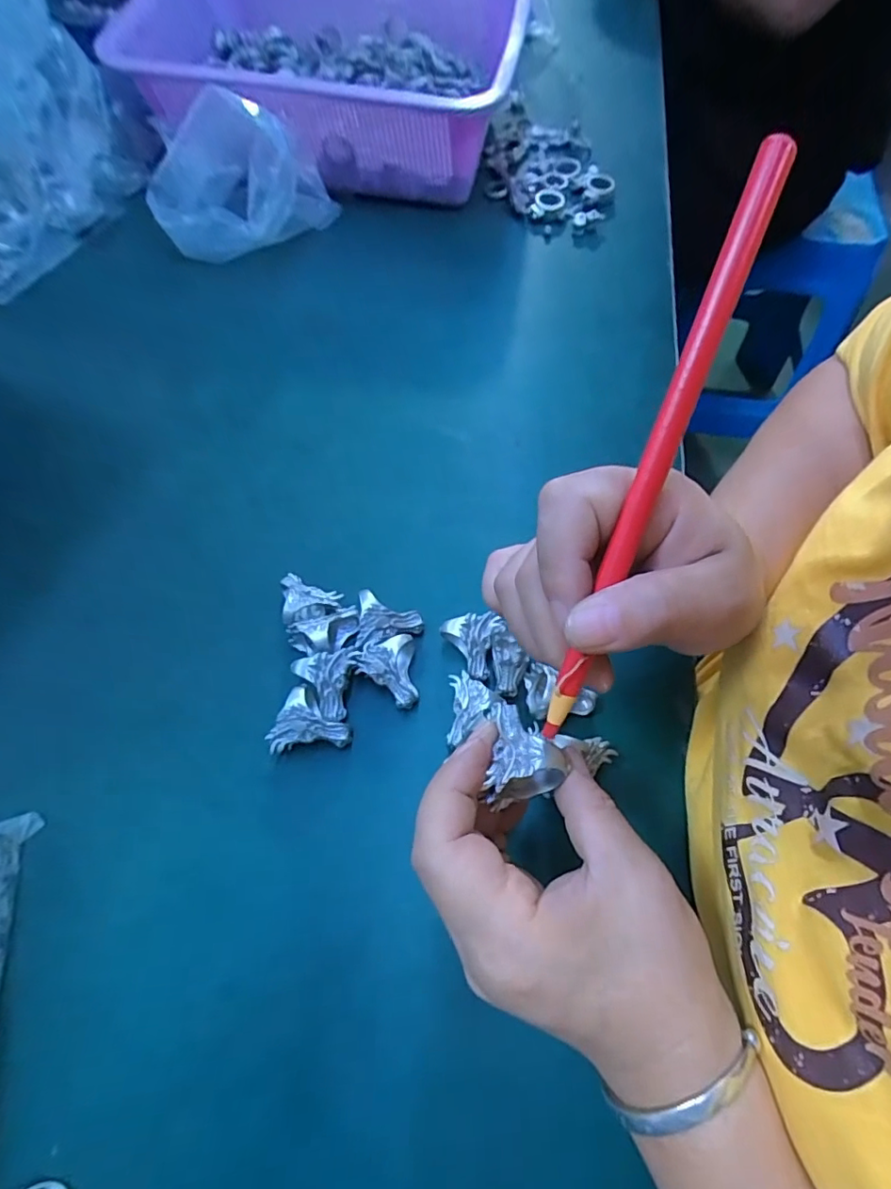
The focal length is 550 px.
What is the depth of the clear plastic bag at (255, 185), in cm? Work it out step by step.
Edges: (201, 91), (302, 234)
True size across the line of sight ≈ 12.9 cm
Size in pixels = √((302 − 201)² + (234 − 91)²) = 175 px
Depth = focal length × true size / size in pixels = 550 × 12.9 / 175 = 40.5 cm
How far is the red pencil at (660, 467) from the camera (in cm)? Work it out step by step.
Edges: (782, 135), (553, 738)
True size across the line of sight ≈ 18.8 cm
Size in pixels = √((782 − 553)² + (738 − 135)²) = 645 px
Depth = focal length × true size / size in pixels = 550 × 18.8 / 645 = 16.0 cm
